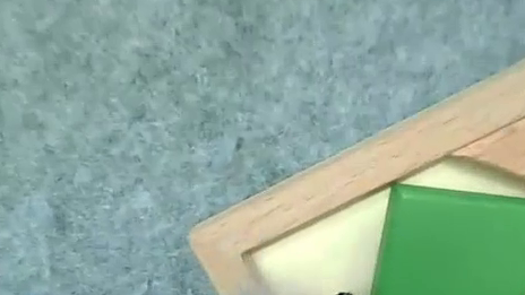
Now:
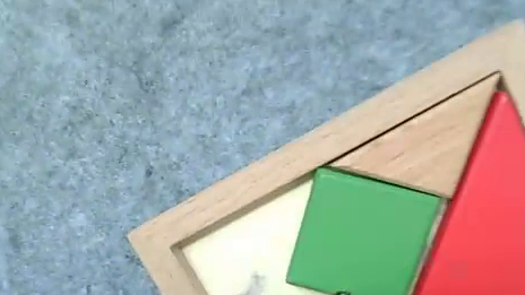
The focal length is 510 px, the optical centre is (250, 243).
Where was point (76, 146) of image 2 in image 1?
[145, 105]
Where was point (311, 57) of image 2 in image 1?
[462, 8]
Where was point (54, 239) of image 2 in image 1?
[110, 221]
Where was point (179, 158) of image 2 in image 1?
[277, 130]
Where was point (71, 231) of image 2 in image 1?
[133, 212]
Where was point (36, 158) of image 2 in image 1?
[93, 118]
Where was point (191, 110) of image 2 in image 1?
[299, 68]
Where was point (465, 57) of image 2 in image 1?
out of view
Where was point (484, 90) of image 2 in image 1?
out of view
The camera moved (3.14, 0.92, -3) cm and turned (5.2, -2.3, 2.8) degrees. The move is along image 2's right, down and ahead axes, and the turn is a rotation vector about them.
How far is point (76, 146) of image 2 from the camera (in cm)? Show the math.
Match in image 1: (145, 105)
Lens distortion: small
Corrected for the turn = (145, 105) rotated by (-5.2, 2.3, -2.8) degrees = (163, 159)
Parallax in x = 163 - 76 = 87 px
Pixels from centre = 163 - 250 = -87 px
Depth = (focal length * move right - pixels from centre * move ahead) / parallax = (510 * 3.14 - (-87) * (-3)) / 87 = (1601.4 - 261) / 87 = 1340.4 / 87 = 15.4 cm
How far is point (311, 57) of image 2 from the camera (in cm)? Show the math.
Match in image 1: (462, 8)
Lens distortion: small
Corrected for the turn = (462, 8) rotated by (-5.2, 2.3, -2.8) degrees = (467, 48)
Parallax in x = 467 - 311 = 156 px
Pixels from centre = 467 - 250 = 217 px
Depth = (focal length * move right - pixels from centre * move ahead) / parallax = (510 * 3.14 - 217 * (-3)) / 156 = (1601.4 - (-651)) / 156 = 2252.4 / 156 = 14.4 cm
